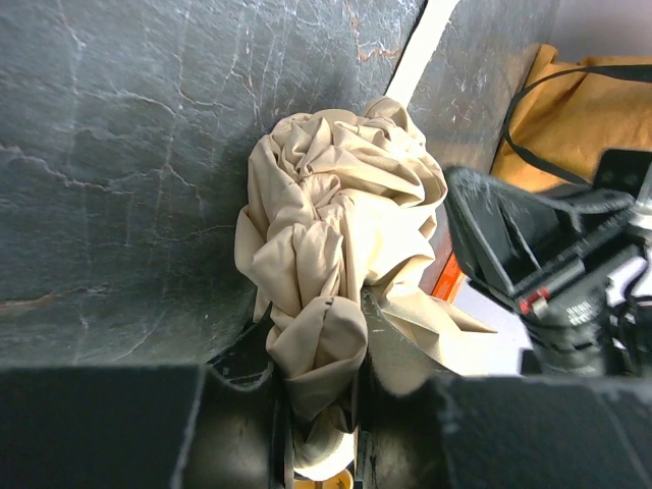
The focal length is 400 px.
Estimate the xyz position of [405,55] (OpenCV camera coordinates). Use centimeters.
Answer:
(3.4, -8.9, 18.5)

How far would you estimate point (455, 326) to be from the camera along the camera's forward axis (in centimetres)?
14.0

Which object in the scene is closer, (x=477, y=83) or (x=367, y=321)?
(x=367, y=321)

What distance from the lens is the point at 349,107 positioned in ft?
0.52

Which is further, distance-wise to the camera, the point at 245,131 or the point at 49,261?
the point at 245,131

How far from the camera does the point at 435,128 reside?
0.908ft

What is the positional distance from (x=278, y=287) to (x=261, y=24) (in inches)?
2.66

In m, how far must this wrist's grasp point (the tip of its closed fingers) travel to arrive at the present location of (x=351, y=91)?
0.08

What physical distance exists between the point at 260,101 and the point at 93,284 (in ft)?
0.21

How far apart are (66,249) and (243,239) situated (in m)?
0.05

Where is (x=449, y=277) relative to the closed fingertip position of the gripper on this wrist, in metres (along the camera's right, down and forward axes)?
(0.181, 0.029, 0.457)

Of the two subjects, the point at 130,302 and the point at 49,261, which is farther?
the point at 130,302

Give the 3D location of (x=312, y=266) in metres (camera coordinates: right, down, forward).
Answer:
(-0.004, 0.005, 0.090)

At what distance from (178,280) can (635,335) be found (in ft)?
0.95

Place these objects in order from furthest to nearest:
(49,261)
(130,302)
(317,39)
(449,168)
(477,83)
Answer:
(477,83) → (449,168) → (317,39) → (130,302) → (49,261)

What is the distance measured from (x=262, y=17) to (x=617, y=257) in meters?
0.24

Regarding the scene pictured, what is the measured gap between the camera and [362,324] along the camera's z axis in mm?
83

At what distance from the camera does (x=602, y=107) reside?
53.0 centimetres

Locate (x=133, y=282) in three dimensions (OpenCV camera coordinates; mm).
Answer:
(-49, 9, 99)

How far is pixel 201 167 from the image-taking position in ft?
0.34

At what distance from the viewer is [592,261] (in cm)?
24.3

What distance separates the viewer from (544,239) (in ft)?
0.79

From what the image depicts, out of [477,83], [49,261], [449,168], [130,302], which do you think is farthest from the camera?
[477,83]

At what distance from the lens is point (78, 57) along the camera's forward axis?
0.225 feet

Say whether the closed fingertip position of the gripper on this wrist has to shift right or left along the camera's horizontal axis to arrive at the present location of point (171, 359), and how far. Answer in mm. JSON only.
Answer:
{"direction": "left", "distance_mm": 48}

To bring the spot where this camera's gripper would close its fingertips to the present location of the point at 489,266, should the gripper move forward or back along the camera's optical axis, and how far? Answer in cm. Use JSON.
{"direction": "forward", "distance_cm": 8.2}

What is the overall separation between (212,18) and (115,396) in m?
0.09
